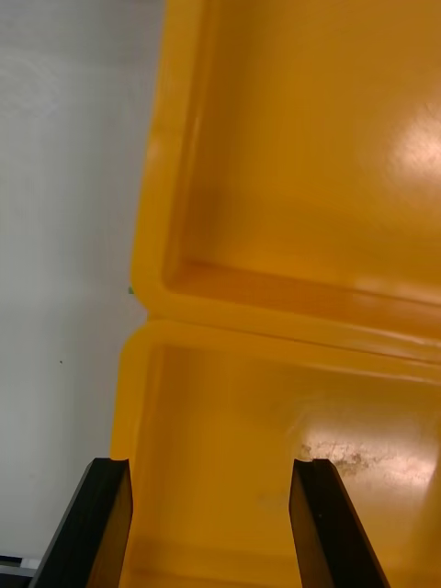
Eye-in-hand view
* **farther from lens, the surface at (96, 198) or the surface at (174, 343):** the surface at (96, 198)
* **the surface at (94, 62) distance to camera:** 9in
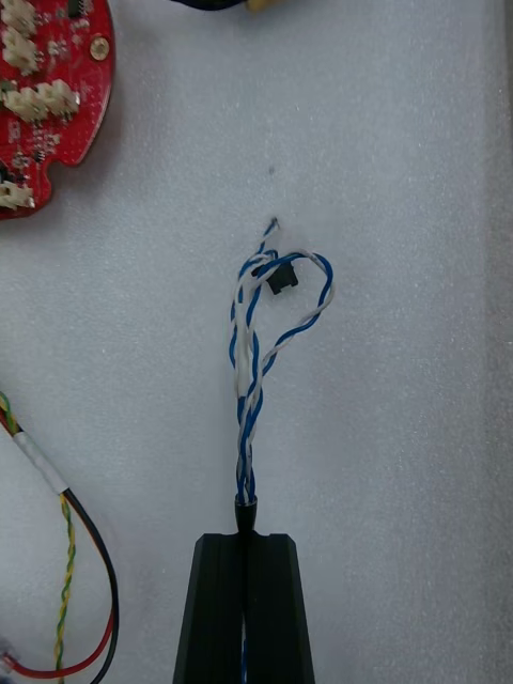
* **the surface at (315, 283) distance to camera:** 5in
